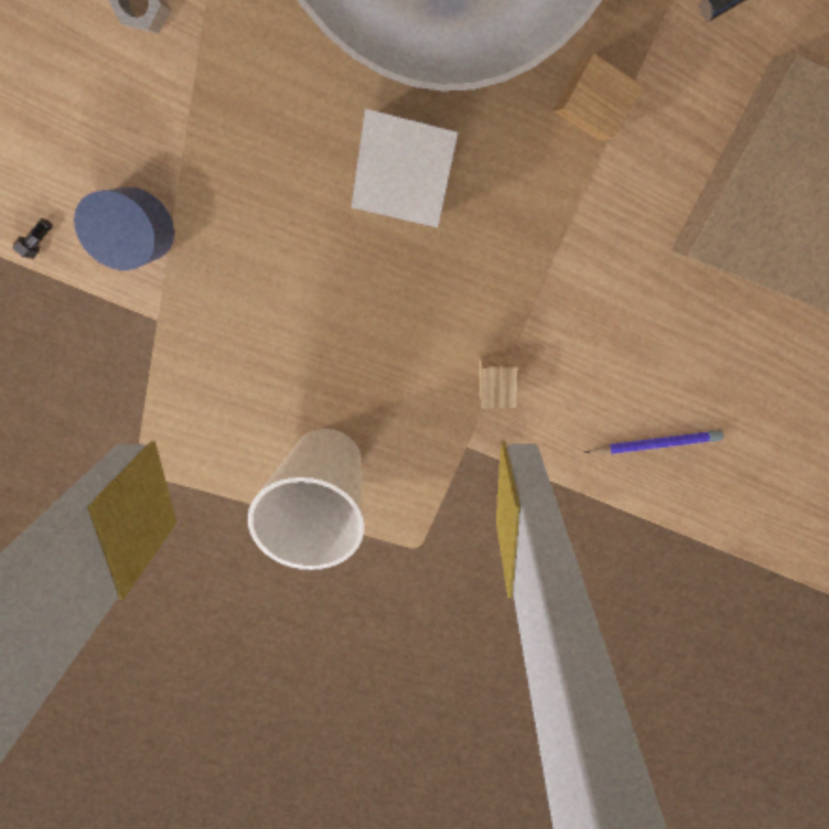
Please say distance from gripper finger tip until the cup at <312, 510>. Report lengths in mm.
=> 335mm
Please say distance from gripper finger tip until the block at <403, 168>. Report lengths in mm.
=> 247mm
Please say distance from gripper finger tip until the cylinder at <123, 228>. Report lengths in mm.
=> 314mm
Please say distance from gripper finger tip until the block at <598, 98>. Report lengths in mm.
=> 299mm
